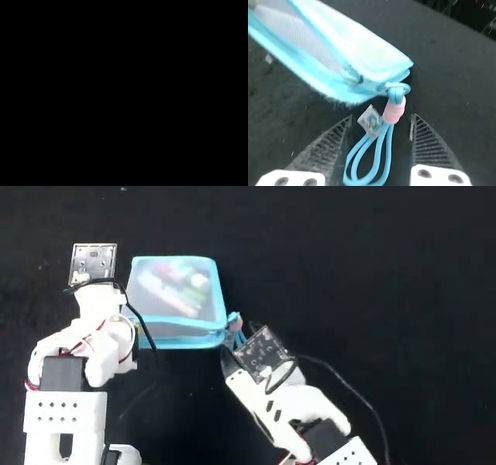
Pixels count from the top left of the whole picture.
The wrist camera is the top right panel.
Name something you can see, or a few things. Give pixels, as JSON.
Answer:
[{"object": "zipper slider", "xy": [353, 77]}, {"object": "pink bead", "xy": [394, 110]}, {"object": "small tag", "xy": [370, 121]}]

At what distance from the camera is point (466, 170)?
0.646 feet

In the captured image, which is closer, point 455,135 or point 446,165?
point 446,165

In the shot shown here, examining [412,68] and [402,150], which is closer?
[402,150]

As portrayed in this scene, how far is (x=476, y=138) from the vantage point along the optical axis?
221mm

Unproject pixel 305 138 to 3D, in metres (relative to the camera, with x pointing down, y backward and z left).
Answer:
(0.048, -0.185, 0.074)

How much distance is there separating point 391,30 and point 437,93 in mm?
136

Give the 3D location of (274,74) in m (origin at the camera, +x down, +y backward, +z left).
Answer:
(-0.024, -0.220, 0.126)

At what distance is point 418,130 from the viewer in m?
0.114

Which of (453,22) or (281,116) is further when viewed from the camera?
(453,22)

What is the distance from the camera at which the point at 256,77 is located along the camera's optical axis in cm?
21.4

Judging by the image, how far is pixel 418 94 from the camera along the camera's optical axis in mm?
241

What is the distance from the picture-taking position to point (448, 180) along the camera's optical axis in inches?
2.88

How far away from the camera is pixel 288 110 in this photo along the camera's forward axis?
0.650 feet

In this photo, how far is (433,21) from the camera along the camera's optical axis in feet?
1.111

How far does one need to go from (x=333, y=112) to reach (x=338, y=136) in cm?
10.0

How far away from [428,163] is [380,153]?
111 millimetres

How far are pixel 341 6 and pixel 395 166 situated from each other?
280 millimetres
